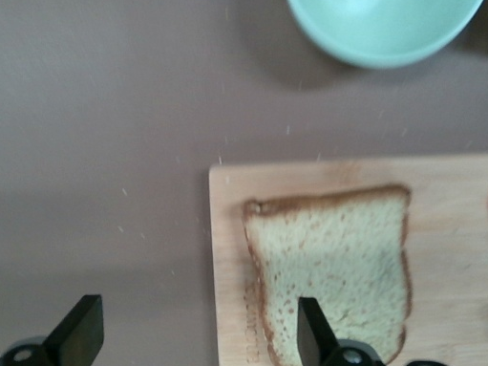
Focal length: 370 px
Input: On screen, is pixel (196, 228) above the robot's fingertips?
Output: yes
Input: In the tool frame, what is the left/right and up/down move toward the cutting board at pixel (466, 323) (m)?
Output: 0.196 right, then 0.068 down
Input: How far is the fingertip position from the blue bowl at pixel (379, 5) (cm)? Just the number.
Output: 22.3
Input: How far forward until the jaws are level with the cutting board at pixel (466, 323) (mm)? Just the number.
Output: 109
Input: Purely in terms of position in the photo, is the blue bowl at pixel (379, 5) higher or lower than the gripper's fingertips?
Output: higher
